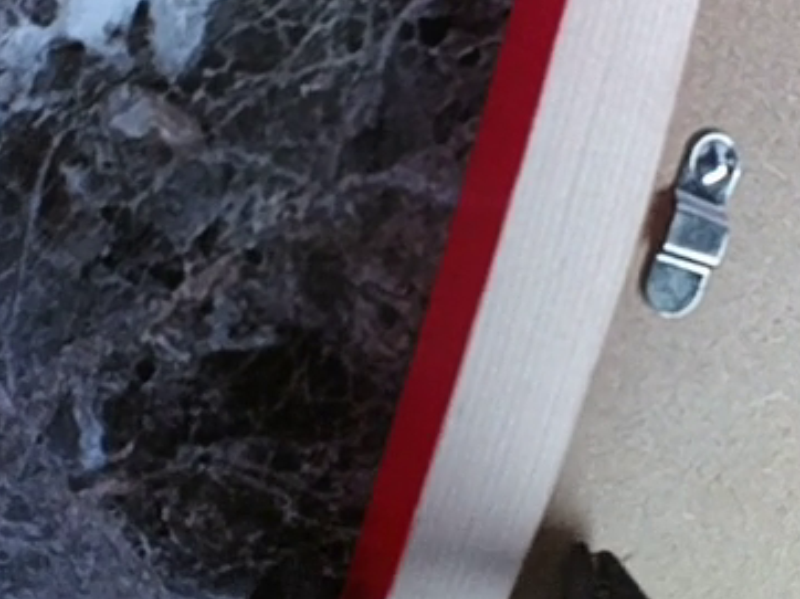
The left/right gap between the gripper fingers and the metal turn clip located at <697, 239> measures 3.2 centimeters right.
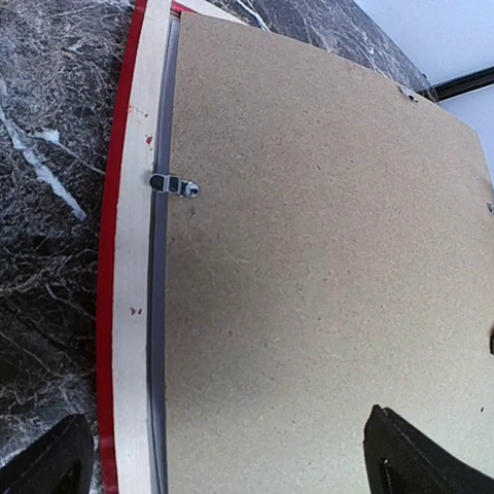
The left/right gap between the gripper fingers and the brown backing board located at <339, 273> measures 5.8 centimeters right.
